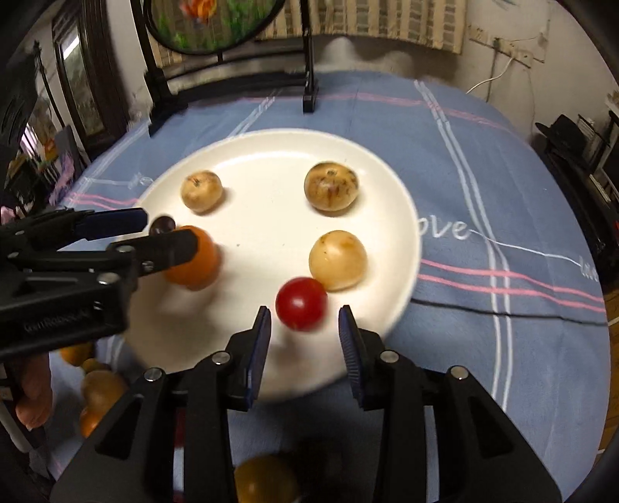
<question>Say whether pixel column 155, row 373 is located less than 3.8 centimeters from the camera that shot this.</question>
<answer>no</answer>
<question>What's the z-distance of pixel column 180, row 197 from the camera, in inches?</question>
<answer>8.8 inches</answer>
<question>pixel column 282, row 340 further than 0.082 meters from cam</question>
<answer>yes</answer>
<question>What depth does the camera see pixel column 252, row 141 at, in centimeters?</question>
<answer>23.9 centimeters</answer>
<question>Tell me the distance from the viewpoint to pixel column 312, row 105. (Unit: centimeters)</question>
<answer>33.8 centimeters</answer>
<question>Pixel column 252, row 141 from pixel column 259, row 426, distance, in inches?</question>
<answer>10.3 inches</answer>
